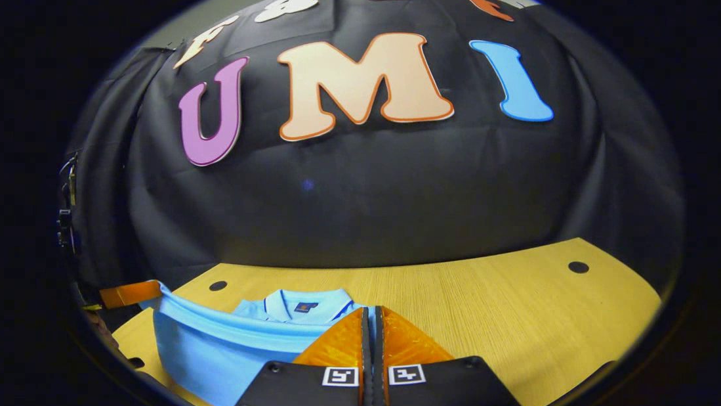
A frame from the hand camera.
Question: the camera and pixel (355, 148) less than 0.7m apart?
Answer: Yes.

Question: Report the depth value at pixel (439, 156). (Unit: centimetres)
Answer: 38.7cm.

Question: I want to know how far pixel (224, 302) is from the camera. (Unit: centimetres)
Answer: 33.7cm.

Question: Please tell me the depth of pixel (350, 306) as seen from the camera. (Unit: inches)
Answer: 12.8in.

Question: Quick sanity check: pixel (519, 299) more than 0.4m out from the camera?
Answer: No.

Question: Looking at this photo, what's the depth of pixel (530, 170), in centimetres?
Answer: 35.9cm.

